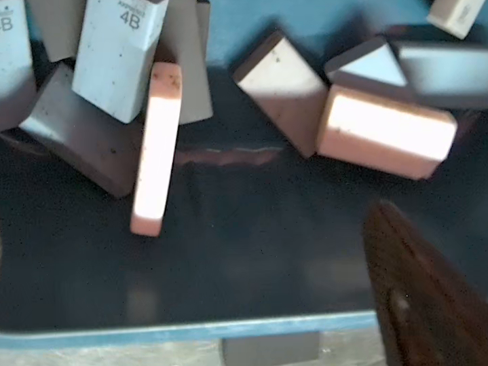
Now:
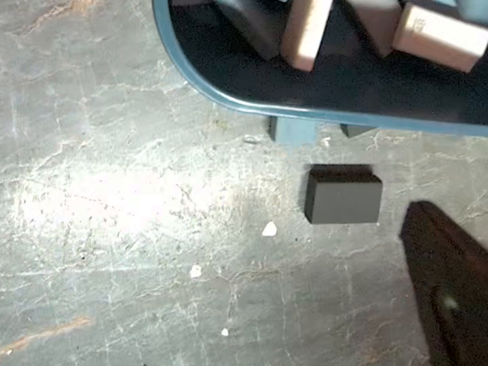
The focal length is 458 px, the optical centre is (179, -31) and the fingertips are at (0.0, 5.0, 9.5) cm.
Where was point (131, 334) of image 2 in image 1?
out of view
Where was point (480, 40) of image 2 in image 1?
[442, 135]
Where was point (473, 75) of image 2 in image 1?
[434, 182]
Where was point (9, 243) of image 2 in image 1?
out of view
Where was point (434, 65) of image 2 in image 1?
[374, 172]
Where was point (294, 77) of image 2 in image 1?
[141, 243]
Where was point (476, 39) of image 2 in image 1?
[434, 136]
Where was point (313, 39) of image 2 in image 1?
[152, 194]
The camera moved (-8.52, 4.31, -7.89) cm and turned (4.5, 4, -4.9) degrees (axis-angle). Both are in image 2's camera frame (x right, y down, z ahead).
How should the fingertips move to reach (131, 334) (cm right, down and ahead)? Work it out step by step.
In image 1: out of view, so can't triangulate
Depth by eye ≈ 25.9 cm
Right of the camera ≈ -2.7 cm
Down from the camera ≈ 19.4 cm
Offset = (right, down, depth) - fingertips = (-2.7, 19.4, 25.9) - (0.0, 5.0, 9.5) = (-2.7, 14.4, 16.4) cm
If I closed now, would that point be between the fingertips? no
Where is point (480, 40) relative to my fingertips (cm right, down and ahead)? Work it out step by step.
In image 1: (442, 135)
Lens distortion: small
With the camera's turn undone = (442, 135) rotated by (-4.5, -4, 4.9) degrees = (393, 191)
Parallax in y = 191 - 40 = 151 px
Pixels from centre = 191 - (-31) = 222 px
Depth = (focal length · move down - pixels from centre · move ahead) / parallax = (458 · 4.31 - 222 · (-7.89)) / 151 = (1973.98 - (-1751.58)) / 151 = 3725.56 / 151 = 24.7 cm
Right of the camera ≈ 16.4 cm
Down from the camera ≈ 3.6 cm
Offset = (right, down, depth) - fingertips = (16.4, 3.6, 24.7) - (0.0, 5.0, 9.5) = (16.4, -1.4, 15.2) cm
If I closed now, would that point be between the fingertips? no
